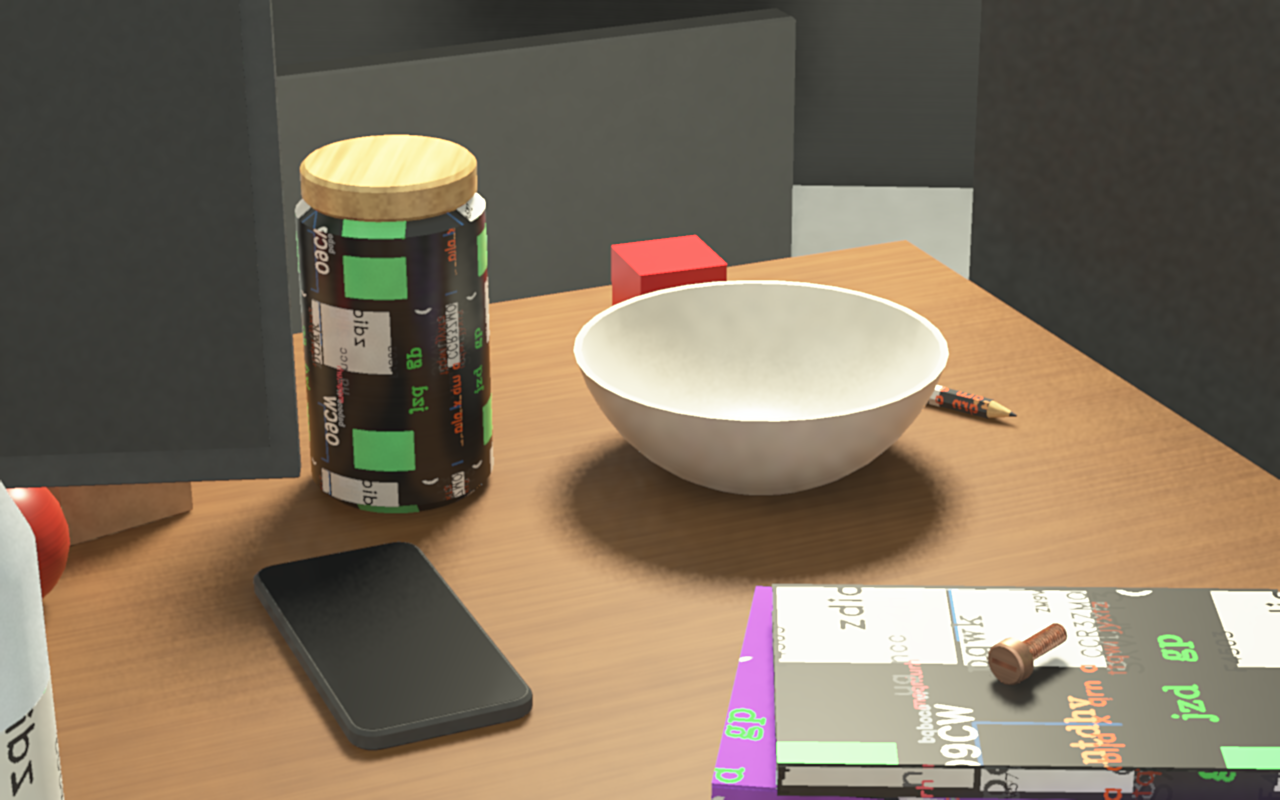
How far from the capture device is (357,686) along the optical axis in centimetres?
91.9

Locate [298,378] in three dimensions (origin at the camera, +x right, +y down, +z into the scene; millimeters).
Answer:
(-161, -10, 1205)

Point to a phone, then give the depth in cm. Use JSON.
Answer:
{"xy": [390, 646], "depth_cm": 94.7}

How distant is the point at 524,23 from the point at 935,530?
9.351 ft

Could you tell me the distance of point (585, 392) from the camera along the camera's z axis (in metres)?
1.187

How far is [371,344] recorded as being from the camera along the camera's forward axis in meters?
1.034

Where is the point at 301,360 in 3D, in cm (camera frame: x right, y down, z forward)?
(-16.2, -1.9, 122.5)

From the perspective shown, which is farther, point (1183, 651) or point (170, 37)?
point (1183, 651)

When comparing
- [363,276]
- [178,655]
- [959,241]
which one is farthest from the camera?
[959,241]

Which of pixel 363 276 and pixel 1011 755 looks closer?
pixel 1011 755

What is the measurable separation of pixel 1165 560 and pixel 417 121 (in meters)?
2.280

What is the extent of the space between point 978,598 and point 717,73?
247.8 centimetres

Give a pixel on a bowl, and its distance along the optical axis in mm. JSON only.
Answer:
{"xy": [760, 376], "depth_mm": 1161}

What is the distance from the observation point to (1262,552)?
103.1 centimetres

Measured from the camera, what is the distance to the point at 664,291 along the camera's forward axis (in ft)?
3.796

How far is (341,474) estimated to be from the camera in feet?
3.490

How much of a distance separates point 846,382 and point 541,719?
0.293 m

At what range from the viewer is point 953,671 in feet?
2.883

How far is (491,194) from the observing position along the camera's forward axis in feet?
10.794
